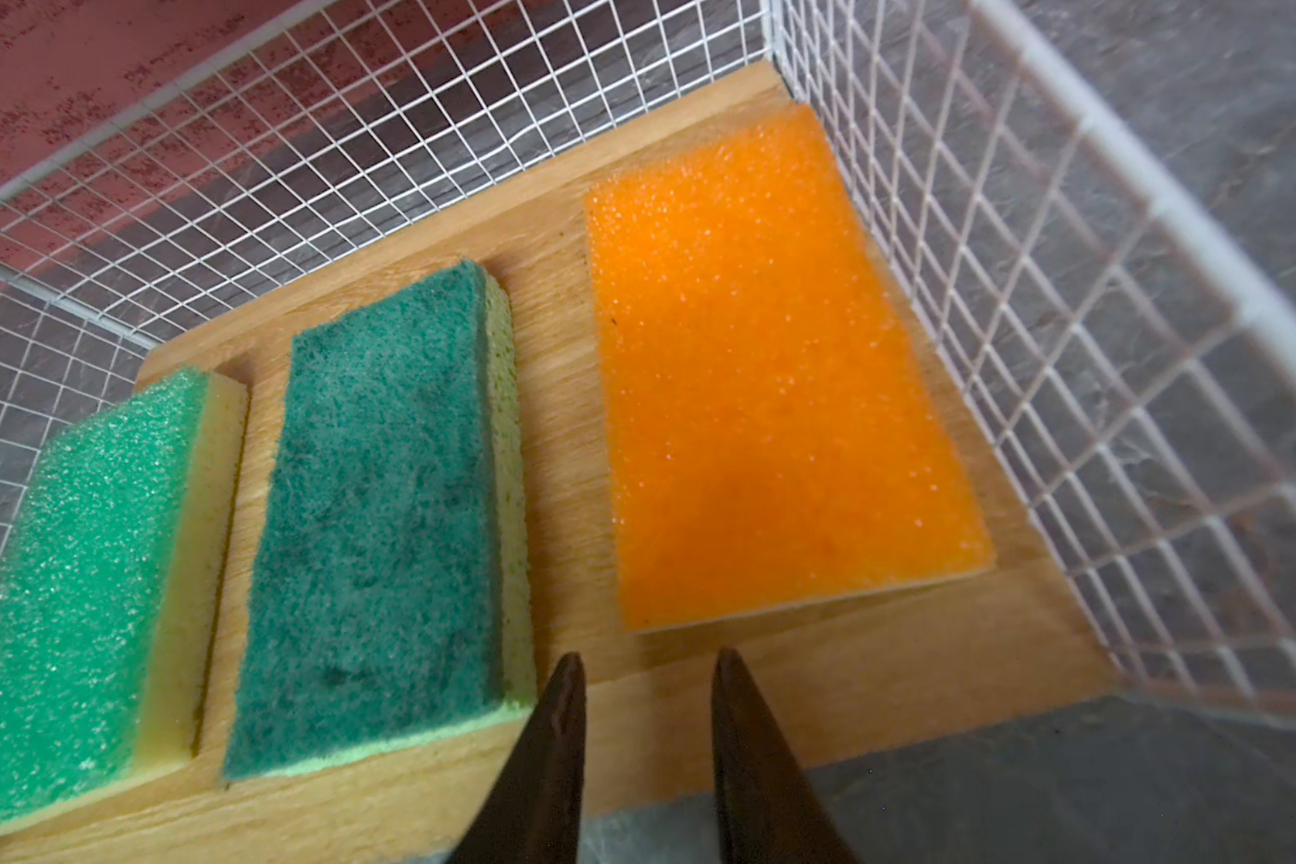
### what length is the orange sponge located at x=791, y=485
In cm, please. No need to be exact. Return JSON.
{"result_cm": 11}

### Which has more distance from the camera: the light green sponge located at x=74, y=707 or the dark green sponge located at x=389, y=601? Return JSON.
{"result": "light green sponge"}

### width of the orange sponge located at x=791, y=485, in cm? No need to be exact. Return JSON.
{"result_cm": 7}

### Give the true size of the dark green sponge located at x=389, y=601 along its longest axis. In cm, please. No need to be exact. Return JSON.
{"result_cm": 11}

